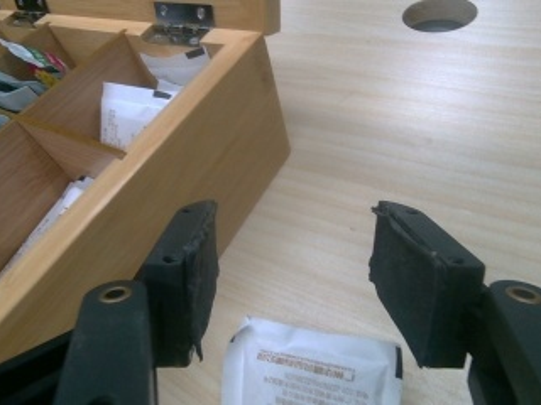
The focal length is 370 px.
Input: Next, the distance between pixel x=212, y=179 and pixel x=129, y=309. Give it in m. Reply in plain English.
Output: That's roughly 0.098 m.
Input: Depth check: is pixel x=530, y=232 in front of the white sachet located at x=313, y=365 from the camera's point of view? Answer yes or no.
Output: No
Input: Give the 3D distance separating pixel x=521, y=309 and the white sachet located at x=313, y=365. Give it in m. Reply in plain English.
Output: That's roughly 0.083 m.
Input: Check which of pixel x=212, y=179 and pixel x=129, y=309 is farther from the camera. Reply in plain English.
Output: It would be pixel x=212, y=179.
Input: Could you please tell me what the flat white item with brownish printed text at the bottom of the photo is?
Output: A white sachet
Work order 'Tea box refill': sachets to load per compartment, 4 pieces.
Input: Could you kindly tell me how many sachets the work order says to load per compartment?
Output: 4 pieces
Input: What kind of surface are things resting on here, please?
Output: They are resting on a light-coloured tabletop with a wood grain.
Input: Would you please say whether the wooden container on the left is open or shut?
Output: The wooden container is open.
